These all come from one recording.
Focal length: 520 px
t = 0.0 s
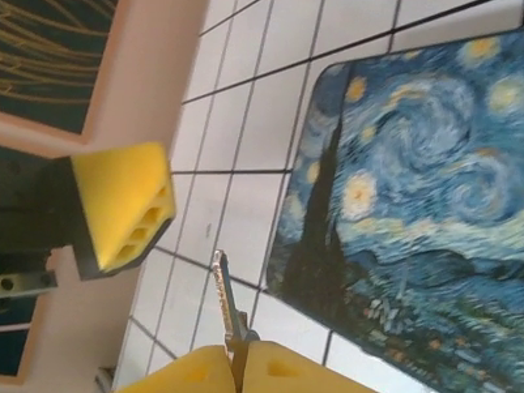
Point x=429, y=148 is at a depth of 0.205 metres.
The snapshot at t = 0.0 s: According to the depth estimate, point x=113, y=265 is 0.230 metres from the camera.
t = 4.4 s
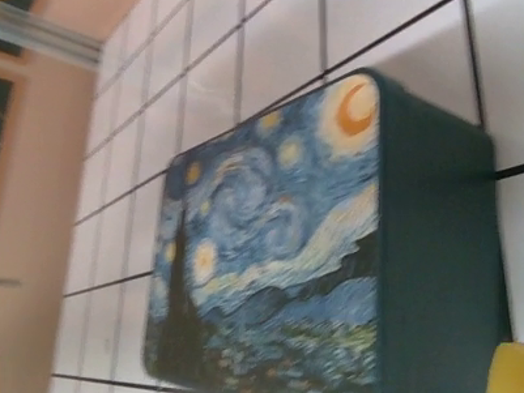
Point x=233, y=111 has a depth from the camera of 0.421 metres.
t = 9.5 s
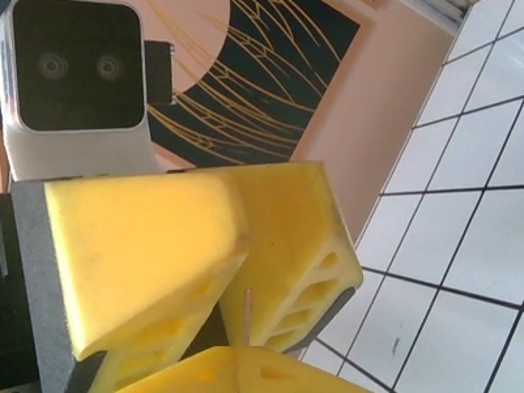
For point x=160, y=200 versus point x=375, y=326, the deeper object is point x=375, y=326.
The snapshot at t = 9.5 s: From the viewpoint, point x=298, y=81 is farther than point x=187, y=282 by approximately 0.663 metres.
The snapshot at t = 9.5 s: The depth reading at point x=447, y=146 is 0.587 metres.
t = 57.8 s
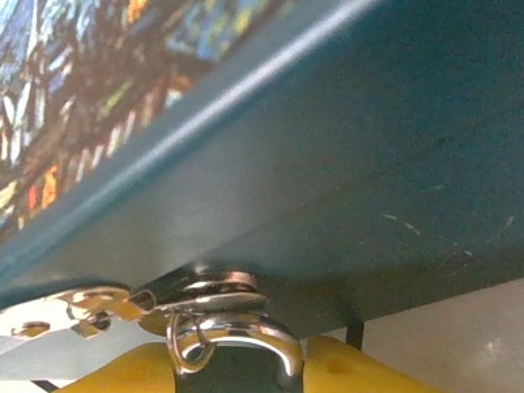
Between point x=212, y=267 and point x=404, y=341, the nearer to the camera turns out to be point x=212, y=267.
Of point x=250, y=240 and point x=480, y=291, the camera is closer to point x=250, y=240.
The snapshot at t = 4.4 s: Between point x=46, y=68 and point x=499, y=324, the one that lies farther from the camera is point x=46, y=68.
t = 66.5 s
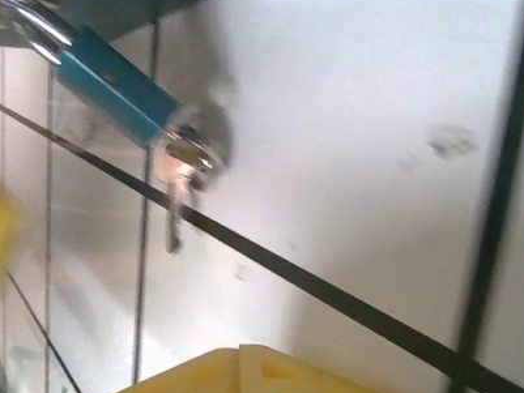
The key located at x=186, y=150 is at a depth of 0.108 metres.
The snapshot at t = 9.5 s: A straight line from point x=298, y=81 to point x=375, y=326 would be 0.374 metres long.
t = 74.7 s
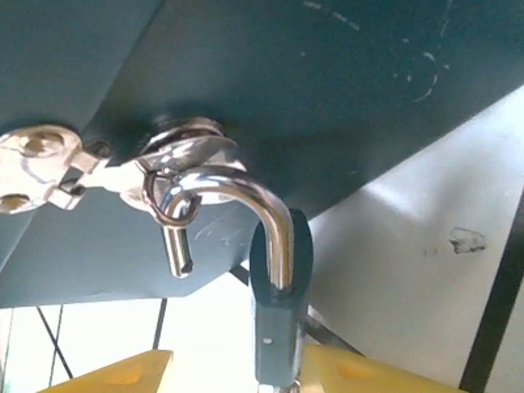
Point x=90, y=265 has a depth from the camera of 0.106 metres.
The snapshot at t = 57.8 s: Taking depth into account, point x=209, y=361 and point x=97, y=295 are 0.024 metres apart.
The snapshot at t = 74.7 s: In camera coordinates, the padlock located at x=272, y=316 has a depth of 0.081 metres.
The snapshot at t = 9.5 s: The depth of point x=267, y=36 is 0.740 metres.
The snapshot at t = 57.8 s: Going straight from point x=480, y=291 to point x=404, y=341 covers 0.017 metres.
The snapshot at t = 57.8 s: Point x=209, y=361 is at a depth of 0.084 metres.
